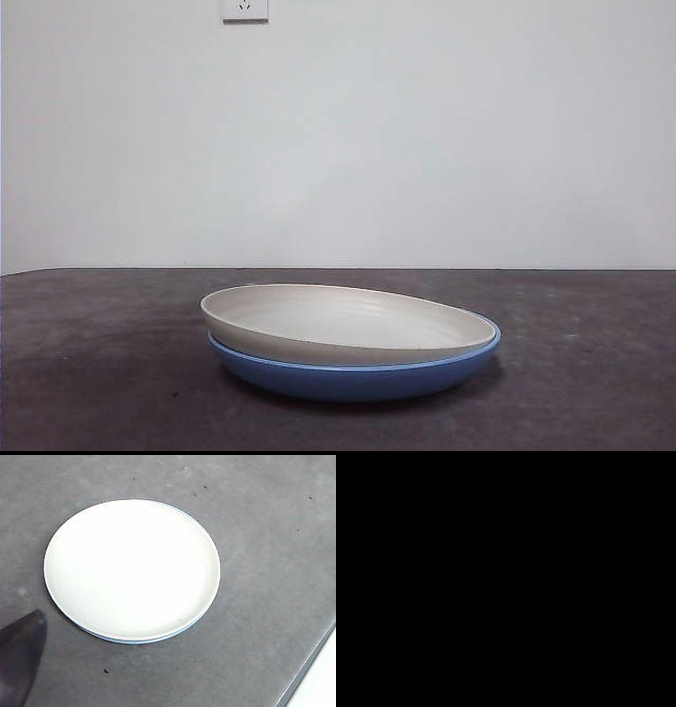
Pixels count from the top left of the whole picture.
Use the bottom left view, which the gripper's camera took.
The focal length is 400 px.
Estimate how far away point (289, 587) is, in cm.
51.8
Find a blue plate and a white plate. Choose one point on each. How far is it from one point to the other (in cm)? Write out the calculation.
Blue plate: at (120, 640), depth ≈ 43.3 cm
White plate: at (133, 570), depth ≈ 49.5 cm
Difference across the image ≈ 6.8 cm
Depth difference = 49.5 - 43.3 = 6.2 cm
Total distance = √(difference across the image² + depth difference²) = √(6.8² + 6.2²) = 9.2 cm
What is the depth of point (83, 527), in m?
0.510
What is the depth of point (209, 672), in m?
0.434
